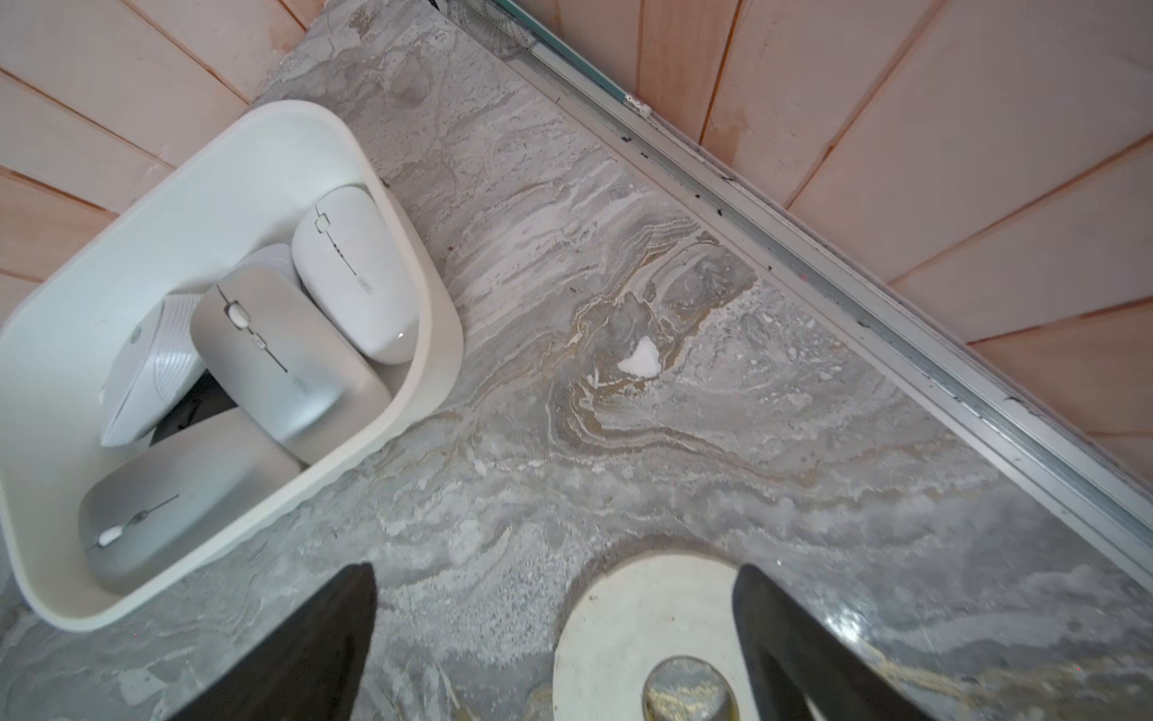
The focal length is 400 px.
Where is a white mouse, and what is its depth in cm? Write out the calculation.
Location: (355, 274)
Edges: (318, 201), (399, 363)
Size in the image = sqrt((399 - 318)**2 + (363 - 201)**2) = 181 px
Real size ~ 10.4 cm
Depth = focal length * real size / size in the image = 400 * 10.4 / 181 = 23.0 cm
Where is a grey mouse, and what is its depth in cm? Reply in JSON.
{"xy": [274, 349], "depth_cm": 20.2}
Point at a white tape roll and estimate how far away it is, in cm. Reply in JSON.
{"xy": [648, 625], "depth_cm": 18.9}
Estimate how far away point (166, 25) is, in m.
0.234
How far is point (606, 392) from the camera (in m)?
0.214
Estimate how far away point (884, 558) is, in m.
0.182
